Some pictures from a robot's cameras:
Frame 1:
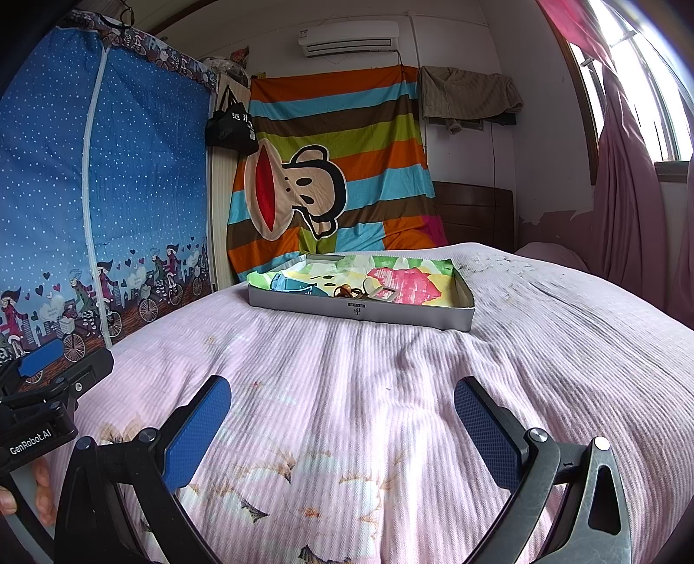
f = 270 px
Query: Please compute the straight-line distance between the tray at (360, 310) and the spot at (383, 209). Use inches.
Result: Measured point to point, the tray at (360, 310) and the spot at (383, 209) are 52.2 inches apart.
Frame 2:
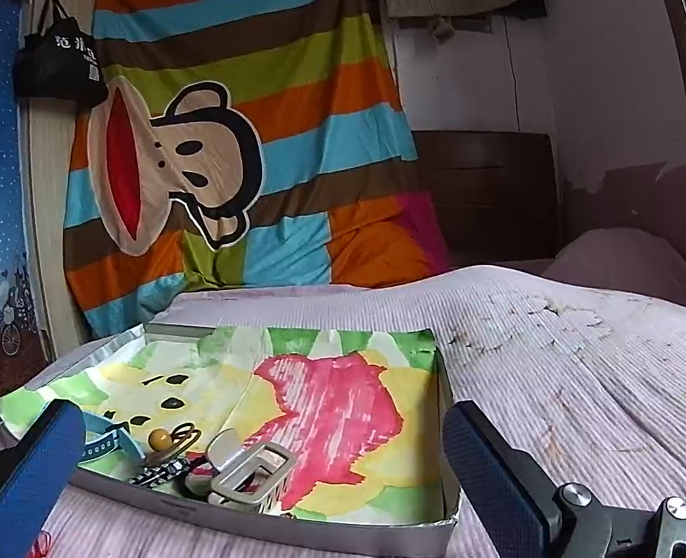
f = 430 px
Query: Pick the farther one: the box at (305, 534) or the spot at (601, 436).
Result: Of the box at (305, 534) and the spot at (601, 436), the more distant from the viewpoint is the spot at (601, 436).
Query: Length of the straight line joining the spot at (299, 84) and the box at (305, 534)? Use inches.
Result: Between the spot at (299, 84) and the box at (305, 534), the distance is 63.3 inches.
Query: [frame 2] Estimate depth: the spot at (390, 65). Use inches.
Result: Measured from the camera, the spot at (390, 65) is 64.6 inches away.
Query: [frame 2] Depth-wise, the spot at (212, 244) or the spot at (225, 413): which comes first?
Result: Comparing the spot at (212, 244) and the spot at (225, 413), the smaller distance from the camera belongs to the spot at (225, 413).
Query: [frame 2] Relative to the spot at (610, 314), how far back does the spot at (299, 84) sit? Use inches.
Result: Relative to the spot at (610, 314), the spot at (299, 84) is further back by 43.5 inches.
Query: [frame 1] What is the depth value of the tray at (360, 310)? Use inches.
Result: The tray at (360, 310) has a depth from the camera of 14.3 inches.
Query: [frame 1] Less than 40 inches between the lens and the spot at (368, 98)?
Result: nope
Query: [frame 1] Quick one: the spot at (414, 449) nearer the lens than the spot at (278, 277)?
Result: yep
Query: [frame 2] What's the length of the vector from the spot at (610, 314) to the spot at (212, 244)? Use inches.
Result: Between the spot at (610, 314) and the spot at (212, 244), the distance is 48.2 inches.
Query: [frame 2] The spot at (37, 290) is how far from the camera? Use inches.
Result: Looking through the camera, the spot at (37, 290) is about 44.7 inches away.
